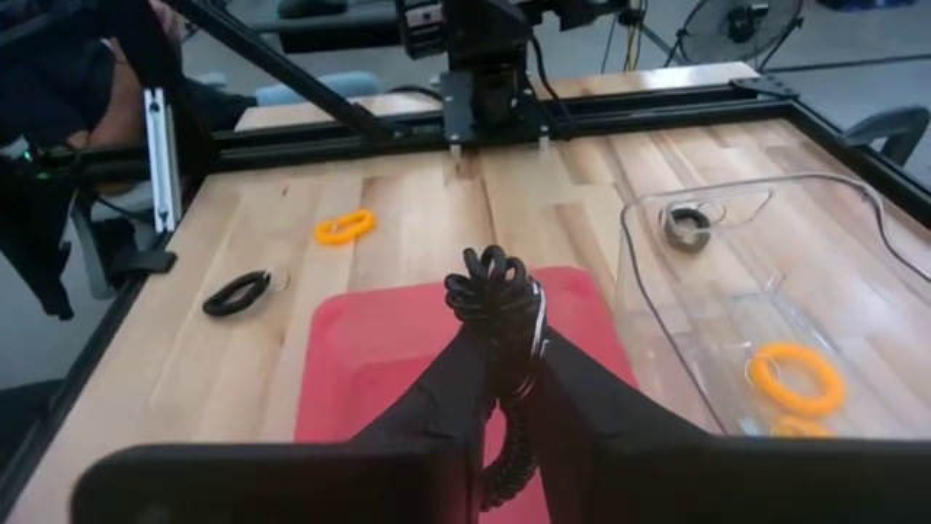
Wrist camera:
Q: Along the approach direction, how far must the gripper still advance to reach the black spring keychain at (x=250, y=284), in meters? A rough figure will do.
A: Approximately 0.29 meters
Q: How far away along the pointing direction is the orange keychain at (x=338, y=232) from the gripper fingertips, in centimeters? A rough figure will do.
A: Approximately 35 centimeters
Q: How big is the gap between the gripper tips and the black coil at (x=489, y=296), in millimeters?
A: Approximately 14 millimeters
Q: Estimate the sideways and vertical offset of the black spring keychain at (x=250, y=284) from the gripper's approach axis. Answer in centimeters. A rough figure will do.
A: 20 centimeters left and 11 centimeters down
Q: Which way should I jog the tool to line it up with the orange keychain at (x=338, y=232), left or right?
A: Left
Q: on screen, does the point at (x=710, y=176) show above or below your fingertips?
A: Above
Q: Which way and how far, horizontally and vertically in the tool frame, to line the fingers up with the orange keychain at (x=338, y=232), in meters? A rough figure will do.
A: 0.13 meters left and 0.08 meters down
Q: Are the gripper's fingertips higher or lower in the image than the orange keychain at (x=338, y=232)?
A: Lower
